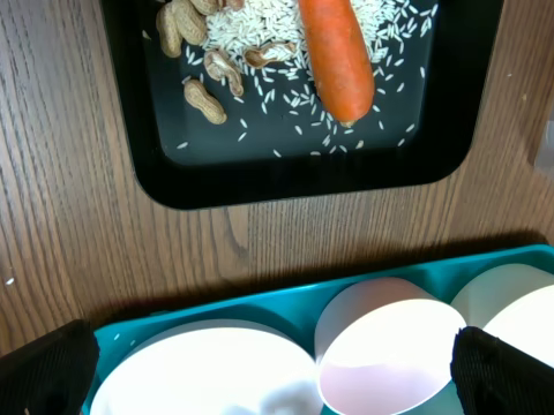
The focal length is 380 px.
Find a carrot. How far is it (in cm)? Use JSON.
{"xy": [337, 50], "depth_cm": 18.5}
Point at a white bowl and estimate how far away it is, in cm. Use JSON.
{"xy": [524, 304], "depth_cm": 27.7}
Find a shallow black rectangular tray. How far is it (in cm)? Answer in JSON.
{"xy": [230, 172], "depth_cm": 22.9}
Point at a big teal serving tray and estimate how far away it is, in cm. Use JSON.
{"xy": [286, 309], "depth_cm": 29.1}
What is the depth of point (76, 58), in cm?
19.2
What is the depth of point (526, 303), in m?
0.277
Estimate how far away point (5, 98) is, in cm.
19.3
